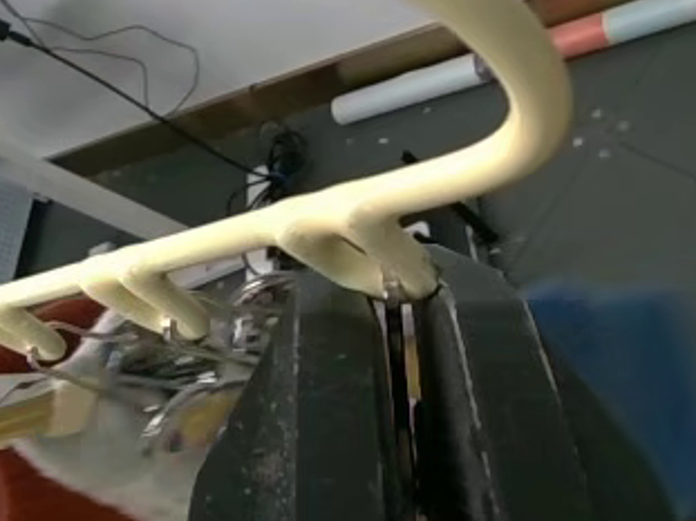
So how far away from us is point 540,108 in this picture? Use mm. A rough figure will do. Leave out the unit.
70
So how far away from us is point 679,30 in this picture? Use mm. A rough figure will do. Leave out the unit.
1100
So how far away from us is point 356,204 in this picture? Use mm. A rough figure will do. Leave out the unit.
79
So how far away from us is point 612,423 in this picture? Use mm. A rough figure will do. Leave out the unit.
70
